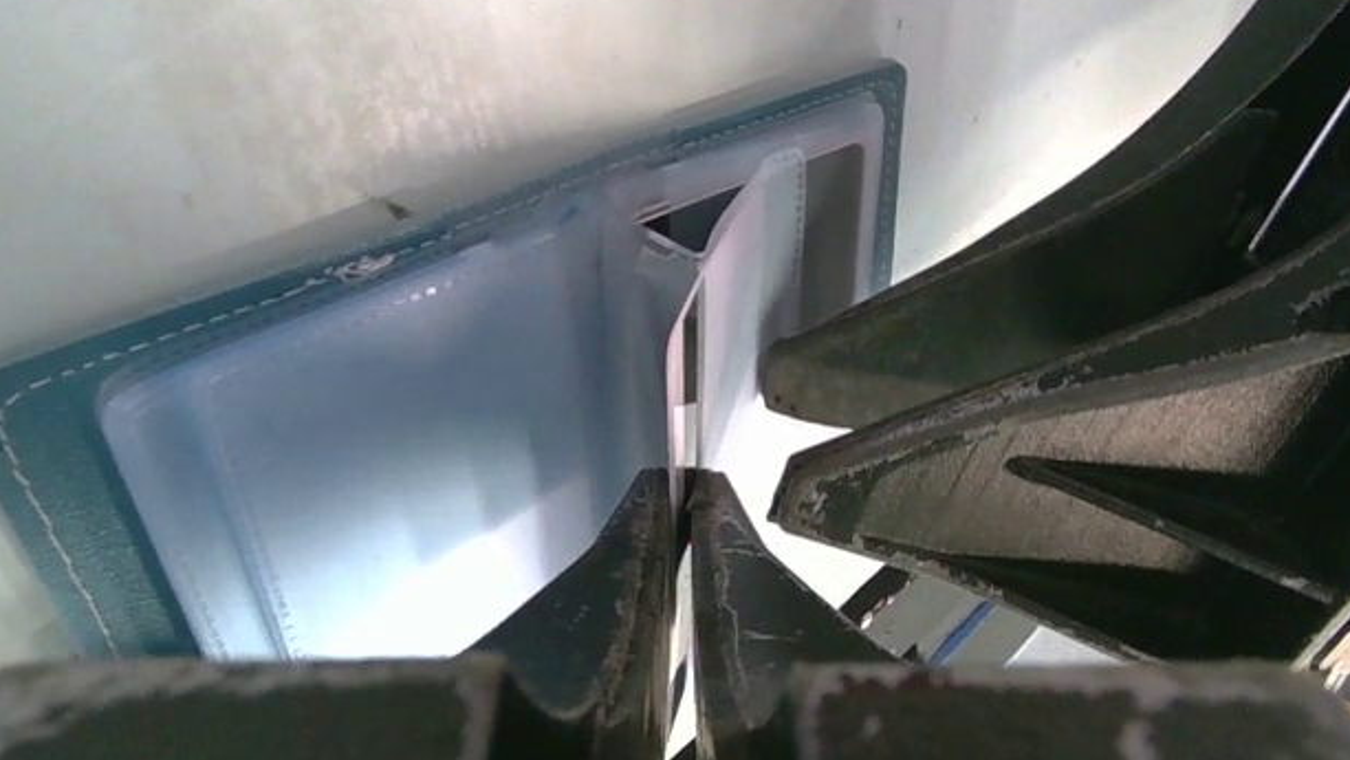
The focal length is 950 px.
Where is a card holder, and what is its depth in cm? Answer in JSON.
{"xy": [305, 470], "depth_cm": 12.4}
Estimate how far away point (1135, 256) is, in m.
0.168
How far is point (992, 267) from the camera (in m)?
0.168
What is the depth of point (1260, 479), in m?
0.145
